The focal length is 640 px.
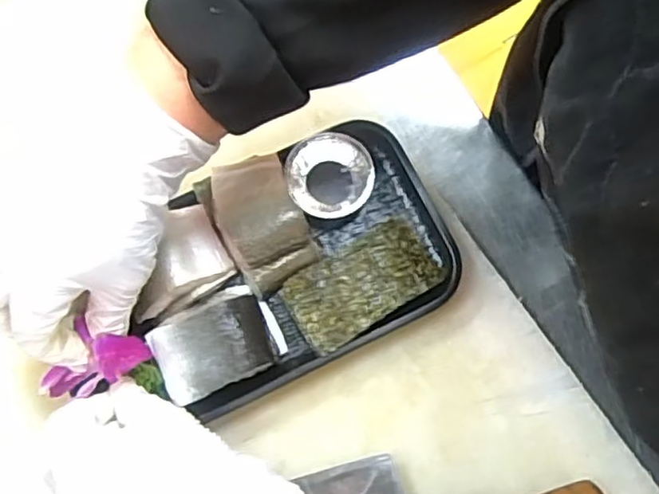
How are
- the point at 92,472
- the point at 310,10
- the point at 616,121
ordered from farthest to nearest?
the point at 92,472, the point at 310,10, the point at 616,121

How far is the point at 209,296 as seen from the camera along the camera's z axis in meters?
0.382

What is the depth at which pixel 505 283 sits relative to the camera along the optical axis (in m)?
0.410

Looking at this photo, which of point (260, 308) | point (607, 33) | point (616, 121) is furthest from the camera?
point (260, 308)

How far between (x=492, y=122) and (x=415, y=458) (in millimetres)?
246

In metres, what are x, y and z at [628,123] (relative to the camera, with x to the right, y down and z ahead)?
(0.089, -0.037, 0.191)

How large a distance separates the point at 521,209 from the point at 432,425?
16.1 centimetres

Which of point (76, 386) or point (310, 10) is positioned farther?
point (76, 386)

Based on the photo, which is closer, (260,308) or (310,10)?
(310,10)

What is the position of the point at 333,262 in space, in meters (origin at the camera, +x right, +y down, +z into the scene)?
(0.003, 0.009, 0.385)

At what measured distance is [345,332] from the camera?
37.5 centimetres

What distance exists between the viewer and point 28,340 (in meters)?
0.313

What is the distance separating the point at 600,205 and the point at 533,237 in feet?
0.816

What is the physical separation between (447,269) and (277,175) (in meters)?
0.120

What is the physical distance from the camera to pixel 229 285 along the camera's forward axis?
38.7 cm

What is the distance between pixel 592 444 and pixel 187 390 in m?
0.246

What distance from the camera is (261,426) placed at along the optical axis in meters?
0.387

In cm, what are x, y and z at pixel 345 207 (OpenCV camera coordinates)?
(0.9, -2.4, 38.7)

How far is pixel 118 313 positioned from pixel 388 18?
20.4 centimetres

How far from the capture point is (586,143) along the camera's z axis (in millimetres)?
208

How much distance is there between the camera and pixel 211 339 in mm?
358

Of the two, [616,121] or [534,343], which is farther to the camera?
[534,343]

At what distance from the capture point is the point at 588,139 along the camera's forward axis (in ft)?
0.681
